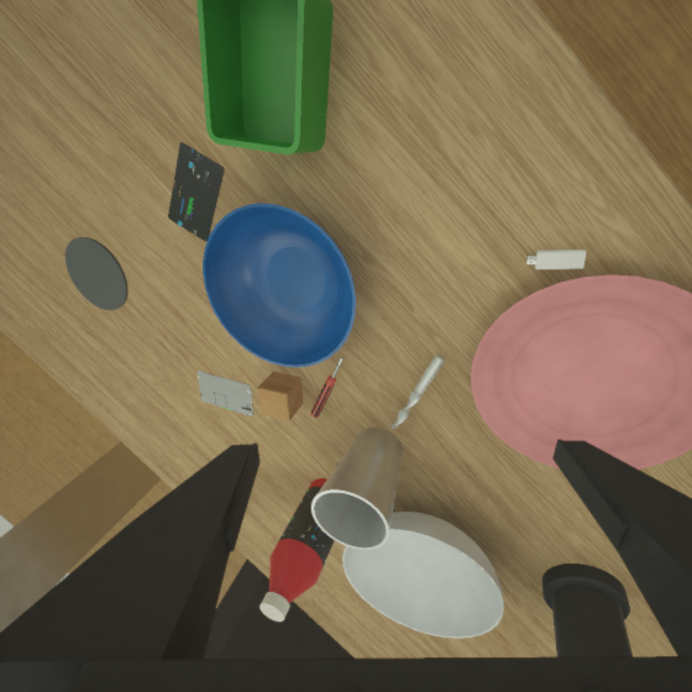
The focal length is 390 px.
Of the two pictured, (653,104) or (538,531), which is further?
(653,104)

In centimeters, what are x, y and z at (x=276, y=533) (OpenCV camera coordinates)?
(-11.9, 31.9, 66.0)

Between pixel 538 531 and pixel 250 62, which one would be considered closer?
pixel 250 62

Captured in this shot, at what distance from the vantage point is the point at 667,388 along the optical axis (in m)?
0.33

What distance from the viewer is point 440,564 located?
0.54m

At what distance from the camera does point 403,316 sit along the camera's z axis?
39.5 centimetres

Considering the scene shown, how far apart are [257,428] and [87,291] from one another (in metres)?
0.30

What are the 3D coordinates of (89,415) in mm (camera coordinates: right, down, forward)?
(-1451, 395, 2195)

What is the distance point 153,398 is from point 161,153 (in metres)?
0.36

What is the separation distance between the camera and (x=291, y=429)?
529 mm

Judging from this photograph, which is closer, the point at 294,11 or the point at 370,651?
the point at 294,11

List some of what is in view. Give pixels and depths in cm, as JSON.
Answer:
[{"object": "cube", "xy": [281, 396], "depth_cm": 45.1}, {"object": "plug", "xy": [557, 260], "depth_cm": 31.5}, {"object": "screwdriver", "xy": [325, 392], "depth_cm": 46.3}, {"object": "bowl", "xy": [279, 284], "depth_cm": 42.4}, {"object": "bin", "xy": [266, 72], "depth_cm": 33.2}, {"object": "plate", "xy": [591, 370], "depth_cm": 35.0}]

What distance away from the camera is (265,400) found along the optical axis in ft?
1.52

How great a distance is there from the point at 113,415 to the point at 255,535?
32.4 centimetres

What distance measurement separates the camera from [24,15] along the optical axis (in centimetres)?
38.8

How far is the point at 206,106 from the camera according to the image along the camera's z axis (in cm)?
31.4

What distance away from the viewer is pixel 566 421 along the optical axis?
15.01 inches

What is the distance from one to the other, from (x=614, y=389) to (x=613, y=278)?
0.364 feet
